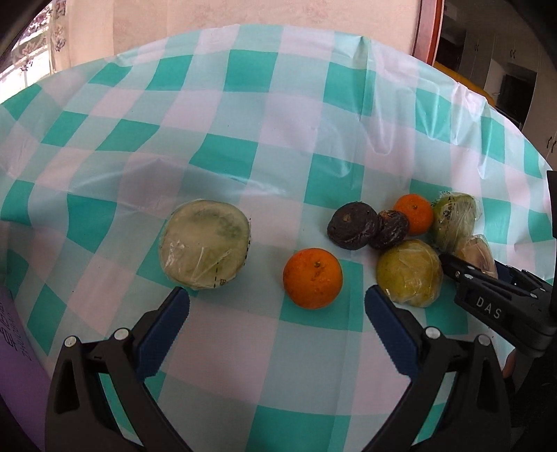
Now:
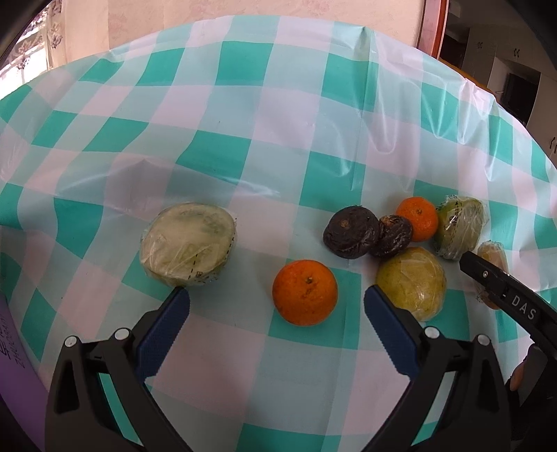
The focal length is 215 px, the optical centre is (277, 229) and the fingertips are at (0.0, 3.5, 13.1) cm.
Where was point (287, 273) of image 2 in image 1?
[297, 259]
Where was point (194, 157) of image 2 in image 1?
[206, 158]
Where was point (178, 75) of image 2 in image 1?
[187, 81]
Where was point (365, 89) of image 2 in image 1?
[363, 95]
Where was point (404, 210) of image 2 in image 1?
[401, 205]
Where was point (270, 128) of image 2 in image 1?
[276, 132]
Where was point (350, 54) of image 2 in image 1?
[349, 63]
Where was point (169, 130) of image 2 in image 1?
[180, 133]
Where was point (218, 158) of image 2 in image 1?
[228, 159]
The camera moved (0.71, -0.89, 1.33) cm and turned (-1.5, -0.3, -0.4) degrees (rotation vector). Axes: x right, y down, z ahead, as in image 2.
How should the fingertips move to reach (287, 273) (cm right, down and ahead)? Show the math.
Same point in image 1: (297, 259)
Lens distortion: small
Without the rotation = (297, 259) rotated by (1.5, 0.3, 0.4) degrees = (298, 253)
Shift in y = 253 - 273 = -20 px
Pixels from centre = 253 - 229 = 24 px
Depth = (focal length × move down - pixels from centre × move ahead) / shift = (215 × (-0.89) - 24 × 1.33) / (-20) = (-191.35 - 31.92) / (-20) = -223.27 / (-20) = 11.2 cm
Right of the camera = (x - centre x) × depth / focal length = (287 - 277) × 11.2 / 215 = 0.5 cm
Down from the camera = (y - centre y) × depth / focal length = (273 - 229) × 11.2 / 215 = 2.3 cm
From the fingertips = (right, down, depth) - fingertips = (0.5, 2.3, 11.2) - (0.0, 3.5, 13.1) = (0.5, -1.2, -1.9) cm
Between the fingers? maybe
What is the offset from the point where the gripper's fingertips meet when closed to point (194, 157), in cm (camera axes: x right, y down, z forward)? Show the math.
Same point in image 1: (206, 158)
Lens distortion: too large to triangulate
Depth by eye ≈ 17.2 cm
Right of the camera ≈ -7.3 cm
Down from the camera ≈ -6.3 cm
From the fingertips = (right, down, depth) - fingertips = (-7.3, -6.3, 17.2) - (0.0, 3.5, 13.1) = (-7.3, -9.8, 4.1) cm
Between the fingers? no
